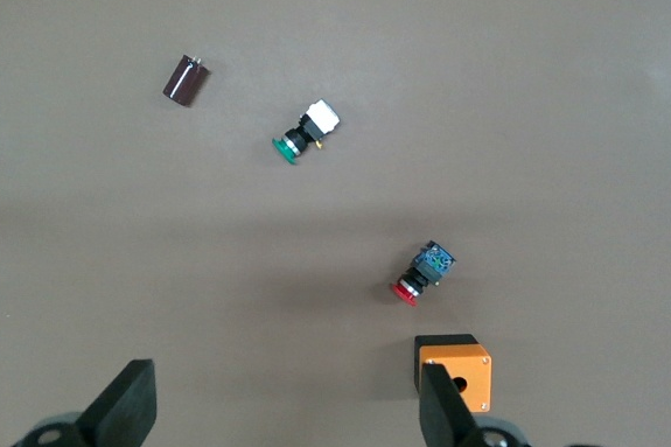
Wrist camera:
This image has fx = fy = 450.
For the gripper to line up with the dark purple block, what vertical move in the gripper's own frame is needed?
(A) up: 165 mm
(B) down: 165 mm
A
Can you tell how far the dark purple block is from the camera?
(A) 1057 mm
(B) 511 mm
B
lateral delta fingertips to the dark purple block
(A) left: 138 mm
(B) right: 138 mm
A
